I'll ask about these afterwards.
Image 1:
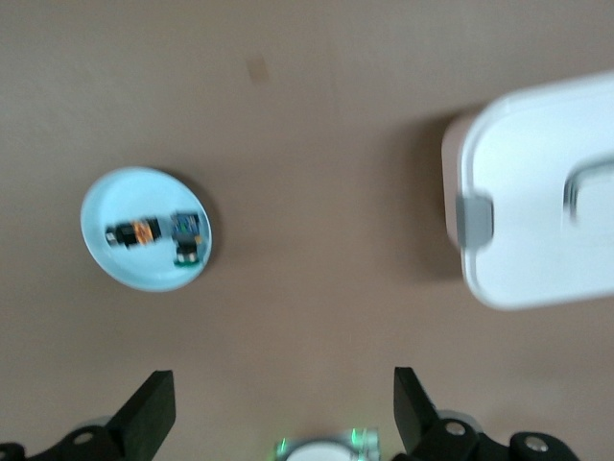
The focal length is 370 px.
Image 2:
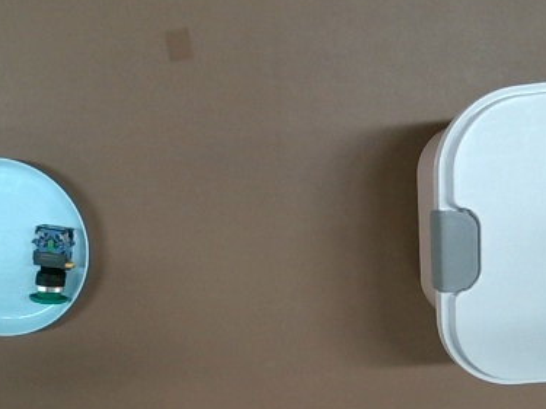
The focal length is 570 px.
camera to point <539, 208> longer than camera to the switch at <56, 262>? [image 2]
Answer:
No.
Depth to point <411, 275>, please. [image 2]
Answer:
Approx. 60.4cm.
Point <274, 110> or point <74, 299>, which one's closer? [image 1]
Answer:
Point <274, 110>.
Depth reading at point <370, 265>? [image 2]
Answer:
Approx. 60.0cm.
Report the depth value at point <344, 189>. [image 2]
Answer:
Approx. 59.0cm.
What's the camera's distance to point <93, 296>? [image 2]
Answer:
Approx. 58.2cm.
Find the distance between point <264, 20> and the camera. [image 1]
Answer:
Approx. 45.9cm.
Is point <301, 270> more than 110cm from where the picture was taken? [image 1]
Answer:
No.
